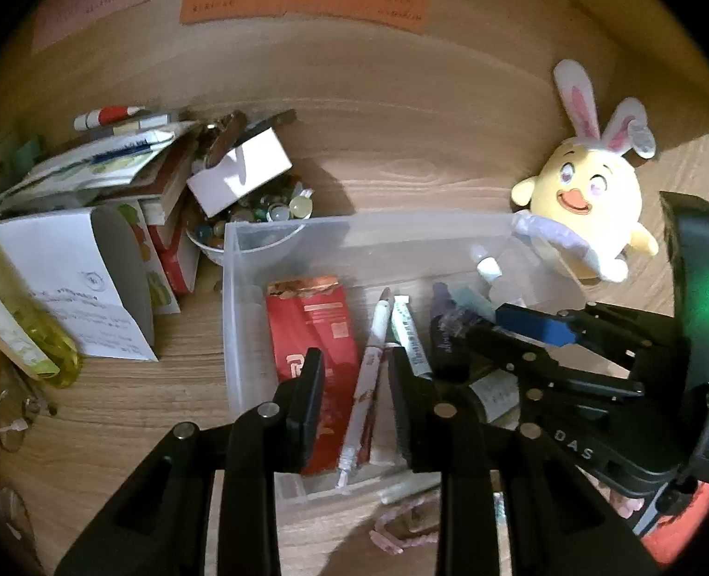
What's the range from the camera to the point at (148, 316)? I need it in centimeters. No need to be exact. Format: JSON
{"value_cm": 17}
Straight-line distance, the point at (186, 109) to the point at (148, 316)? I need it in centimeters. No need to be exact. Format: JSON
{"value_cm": 18}
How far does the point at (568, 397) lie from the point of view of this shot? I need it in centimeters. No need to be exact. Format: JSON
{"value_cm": 9}
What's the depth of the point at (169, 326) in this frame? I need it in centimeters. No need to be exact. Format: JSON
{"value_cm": 20}
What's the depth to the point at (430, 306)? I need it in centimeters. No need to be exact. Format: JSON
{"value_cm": 23}
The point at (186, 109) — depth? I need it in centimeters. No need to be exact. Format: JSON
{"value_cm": 18}
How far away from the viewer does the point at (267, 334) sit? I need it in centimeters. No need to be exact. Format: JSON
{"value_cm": 19}
